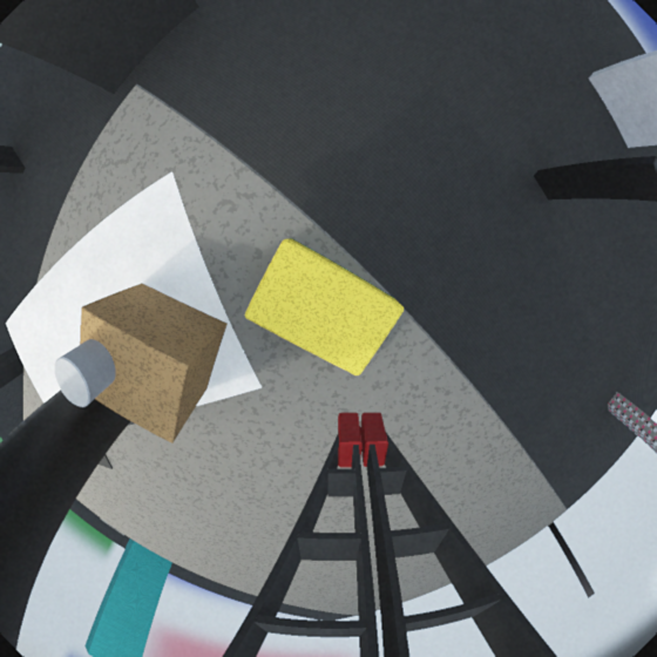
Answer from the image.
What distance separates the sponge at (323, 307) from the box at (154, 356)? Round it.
12 cm
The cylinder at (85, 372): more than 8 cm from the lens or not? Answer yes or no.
Yes
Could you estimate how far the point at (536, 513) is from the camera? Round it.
40 cm
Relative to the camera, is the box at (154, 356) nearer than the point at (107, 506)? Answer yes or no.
Yes
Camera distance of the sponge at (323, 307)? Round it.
20 cm
